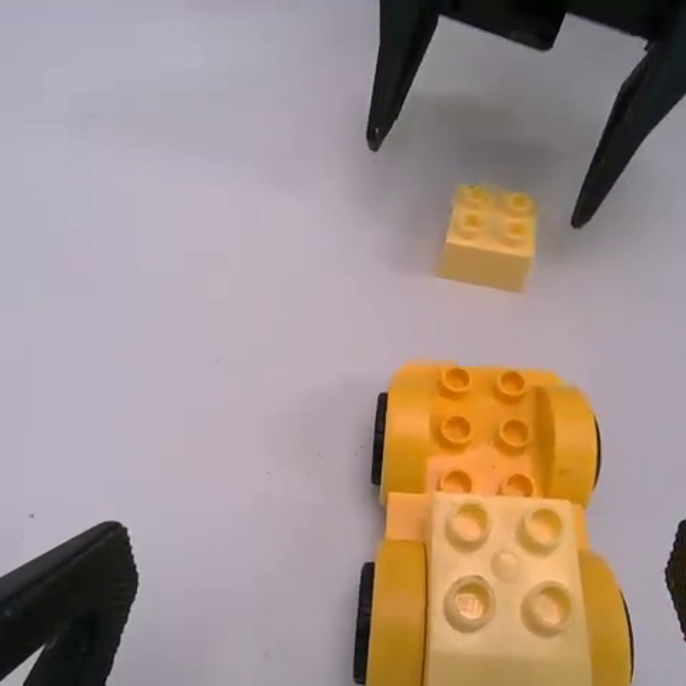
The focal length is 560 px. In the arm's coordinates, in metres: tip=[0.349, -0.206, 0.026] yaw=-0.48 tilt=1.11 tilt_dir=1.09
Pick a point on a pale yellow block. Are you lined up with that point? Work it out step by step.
Pale yellow block: at (506, 650)
Spot straight below the gripper: (405, 598)
Error right in the picture: about 0.021 m
Error up in the picture: about -0.012 m
Picture right, in the arm's axes = (cos(yaw), sin(yaw)) = (cos(-0.48), sin(-0.48)) = (0.887, -0.462)
Picture up, in the arm's axes = (-sin(yaw), cos(yaw)) = (0.462, 0.887)
Move = error right * picture right + error up * picture up = 0.021 * (0.887, -0.462) + (-0.012) * (0.462, 0.887) = (0.013, -0.020) m
Goal = tip + move = (0.349, -0.206) + (0.013, -0.020) = (0.362, -0.226) m
Length of the move = sqrt(0.013^2 + (-0.020)^2) = 0.024 m
Lined up (within 0.02 m)? 0.024 >= 0.02, so no
